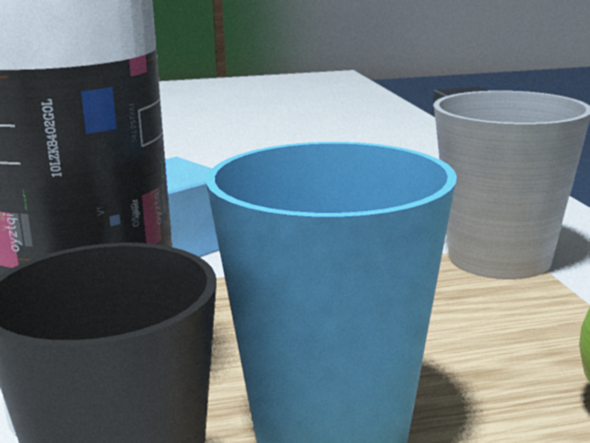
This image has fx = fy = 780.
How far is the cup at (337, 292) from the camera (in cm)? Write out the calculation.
True size ≈ 7.3 cm
Endpoints: (227, 292), (434, 292)
Apparent size = 434 - 227 = 207 px
Distance = focal length × true size / apparent size = 780 × 7.3 / 207 = 27.5 cm
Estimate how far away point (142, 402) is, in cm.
22.2
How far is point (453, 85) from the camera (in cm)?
479.4
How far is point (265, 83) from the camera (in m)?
1.030
